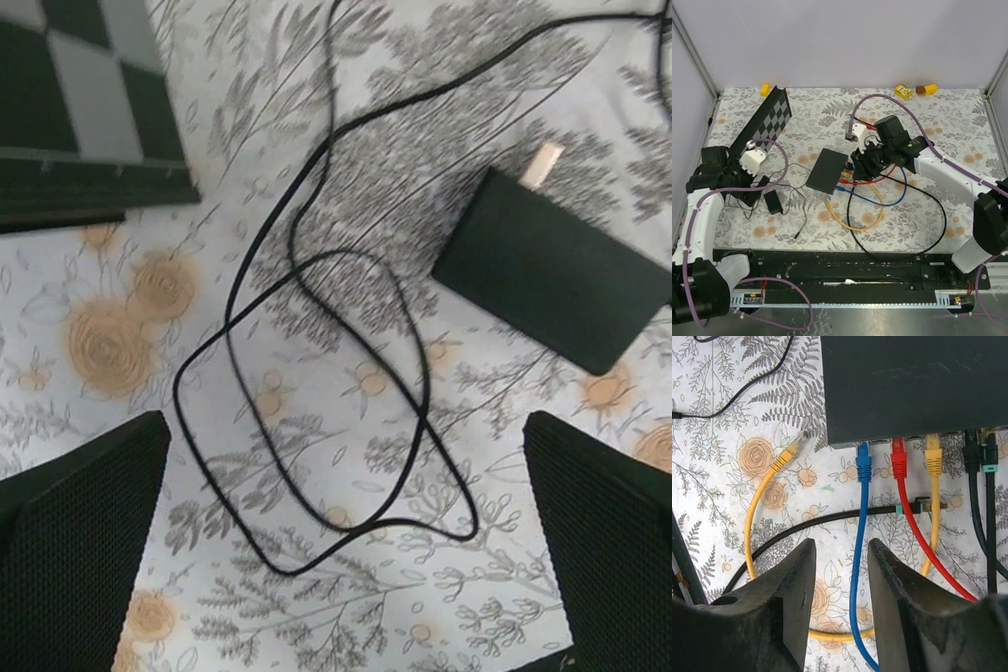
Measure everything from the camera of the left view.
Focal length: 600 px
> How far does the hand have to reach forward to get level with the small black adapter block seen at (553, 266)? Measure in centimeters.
Still 6.5cm.
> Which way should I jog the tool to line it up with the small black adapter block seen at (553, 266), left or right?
The answer is right.
